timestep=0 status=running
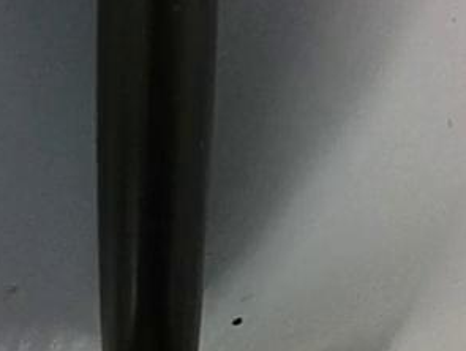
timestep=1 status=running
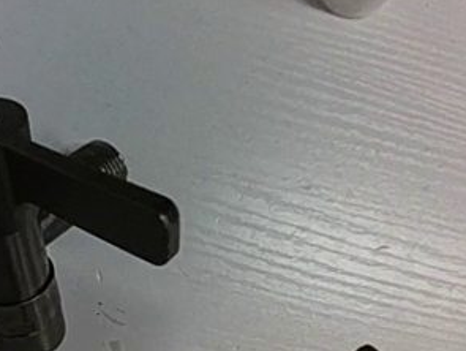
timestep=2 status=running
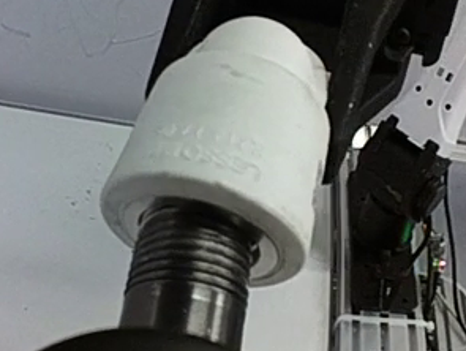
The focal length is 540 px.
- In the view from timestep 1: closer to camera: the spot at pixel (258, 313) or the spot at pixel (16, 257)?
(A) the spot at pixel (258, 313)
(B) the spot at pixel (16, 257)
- (B)
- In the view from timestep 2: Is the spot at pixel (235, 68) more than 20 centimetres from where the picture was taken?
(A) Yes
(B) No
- (B)
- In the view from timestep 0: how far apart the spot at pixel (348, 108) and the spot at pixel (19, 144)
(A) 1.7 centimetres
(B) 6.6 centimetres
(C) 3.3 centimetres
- (B)
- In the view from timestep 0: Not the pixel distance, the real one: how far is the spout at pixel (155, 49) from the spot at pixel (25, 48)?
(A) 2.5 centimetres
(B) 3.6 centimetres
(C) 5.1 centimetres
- (B)
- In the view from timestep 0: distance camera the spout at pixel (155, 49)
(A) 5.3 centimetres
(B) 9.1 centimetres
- (A)
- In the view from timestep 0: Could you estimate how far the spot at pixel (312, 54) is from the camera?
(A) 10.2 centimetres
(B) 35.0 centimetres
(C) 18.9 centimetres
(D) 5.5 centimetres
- (A)
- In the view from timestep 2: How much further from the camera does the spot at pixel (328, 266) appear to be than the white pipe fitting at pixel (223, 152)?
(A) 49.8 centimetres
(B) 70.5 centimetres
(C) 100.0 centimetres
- (A)
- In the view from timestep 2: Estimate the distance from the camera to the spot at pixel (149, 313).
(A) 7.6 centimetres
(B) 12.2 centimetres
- (A)
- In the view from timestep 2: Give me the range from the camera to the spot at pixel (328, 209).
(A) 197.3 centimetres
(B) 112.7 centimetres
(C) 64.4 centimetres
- (C)
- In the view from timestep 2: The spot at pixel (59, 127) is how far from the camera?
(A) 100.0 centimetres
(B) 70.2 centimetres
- (B)
